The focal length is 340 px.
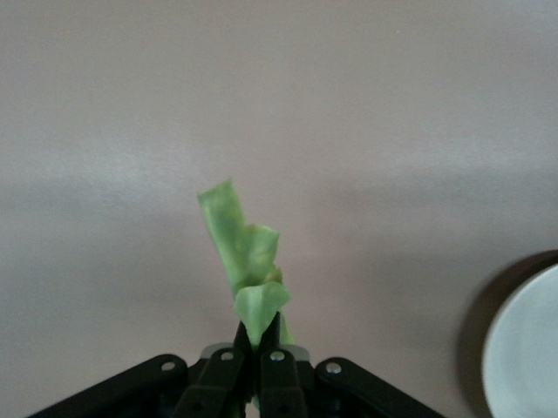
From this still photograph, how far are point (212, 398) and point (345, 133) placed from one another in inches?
9.74

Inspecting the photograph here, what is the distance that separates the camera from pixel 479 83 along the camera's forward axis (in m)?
0.288

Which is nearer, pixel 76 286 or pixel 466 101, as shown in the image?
pixel 466 101

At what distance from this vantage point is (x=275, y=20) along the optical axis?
0.286 meters

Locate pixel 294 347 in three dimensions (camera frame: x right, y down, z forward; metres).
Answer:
(0.005, 0.054, 0.135)

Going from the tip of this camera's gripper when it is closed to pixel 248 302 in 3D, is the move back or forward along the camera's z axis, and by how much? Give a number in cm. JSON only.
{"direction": "back", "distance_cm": 2.8}

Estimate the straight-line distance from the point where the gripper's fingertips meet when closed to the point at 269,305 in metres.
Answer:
0.035

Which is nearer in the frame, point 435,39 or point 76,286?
point 435,39

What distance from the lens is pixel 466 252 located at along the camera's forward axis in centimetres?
30.2

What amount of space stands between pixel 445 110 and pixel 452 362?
230 millimetres

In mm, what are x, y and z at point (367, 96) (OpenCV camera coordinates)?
(74, -101, 290)

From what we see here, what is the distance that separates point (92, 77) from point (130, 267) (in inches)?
6.76

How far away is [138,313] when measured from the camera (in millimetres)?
313

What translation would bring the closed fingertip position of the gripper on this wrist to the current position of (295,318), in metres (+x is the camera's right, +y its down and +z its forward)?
(0.023, 0.035, 0.146)

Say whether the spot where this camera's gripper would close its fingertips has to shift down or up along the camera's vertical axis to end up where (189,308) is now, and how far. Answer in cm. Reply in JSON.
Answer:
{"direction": "down", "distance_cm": 2.7}

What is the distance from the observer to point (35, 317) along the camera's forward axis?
31.6 centimetres

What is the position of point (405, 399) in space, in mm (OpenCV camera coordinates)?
(35, 53, 96)

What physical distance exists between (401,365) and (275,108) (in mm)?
261

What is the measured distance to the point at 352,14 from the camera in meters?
0.284

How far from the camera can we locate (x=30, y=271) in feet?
1.021

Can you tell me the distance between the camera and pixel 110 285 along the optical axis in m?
0.311

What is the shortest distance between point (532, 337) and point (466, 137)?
7.24 inches

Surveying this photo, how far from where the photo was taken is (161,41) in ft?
0.949

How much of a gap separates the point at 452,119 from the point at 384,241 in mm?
121
